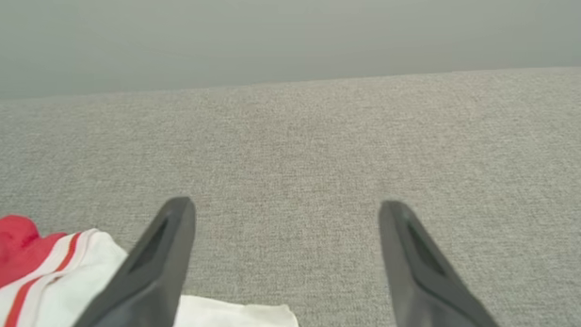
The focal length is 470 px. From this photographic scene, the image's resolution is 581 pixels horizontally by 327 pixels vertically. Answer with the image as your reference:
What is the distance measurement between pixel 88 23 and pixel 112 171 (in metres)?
0.375

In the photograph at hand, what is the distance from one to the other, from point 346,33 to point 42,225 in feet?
1.431

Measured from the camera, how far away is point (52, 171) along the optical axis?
280mm

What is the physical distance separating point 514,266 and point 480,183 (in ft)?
0.196

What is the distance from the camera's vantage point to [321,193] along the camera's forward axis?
0.254 metres

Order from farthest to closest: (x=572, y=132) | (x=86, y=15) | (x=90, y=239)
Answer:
1. (x=86, y=15)
2. (x=572, y=132)
3. (x=90, y=239)

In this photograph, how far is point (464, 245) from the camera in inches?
8.65

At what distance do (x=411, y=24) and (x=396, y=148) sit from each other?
1.080 ft

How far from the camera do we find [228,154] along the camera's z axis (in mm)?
290

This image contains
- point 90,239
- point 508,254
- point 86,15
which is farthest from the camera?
point 86,15

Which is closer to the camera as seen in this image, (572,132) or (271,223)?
(271,223)

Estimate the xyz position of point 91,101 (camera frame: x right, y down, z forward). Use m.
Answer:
(-0.166, -0.052, 0.379)

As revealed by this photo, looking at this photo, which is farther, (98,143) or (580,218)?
(98,143)

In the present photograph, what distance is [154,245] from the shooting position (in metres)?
0.092

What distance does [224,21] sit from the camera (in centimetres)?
56.6

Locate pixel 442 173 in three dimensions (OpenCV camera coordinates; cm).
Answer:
(8.6, 0.6, 26.6)

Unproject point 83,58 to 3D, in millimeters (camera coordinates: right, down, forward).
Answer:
(-274, -138, 600)

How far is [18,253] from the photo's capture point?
185 mm

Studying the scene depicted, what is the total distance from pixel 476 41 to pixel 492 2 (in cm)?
4.9

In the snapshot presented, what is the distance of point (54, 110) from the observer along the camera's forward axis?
0.362 m

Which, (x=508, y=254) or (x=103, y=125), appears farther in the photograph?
(x=103, y=125)

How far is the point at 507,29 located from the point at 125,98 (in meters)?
0.454

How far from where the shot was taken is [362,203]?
246 mm
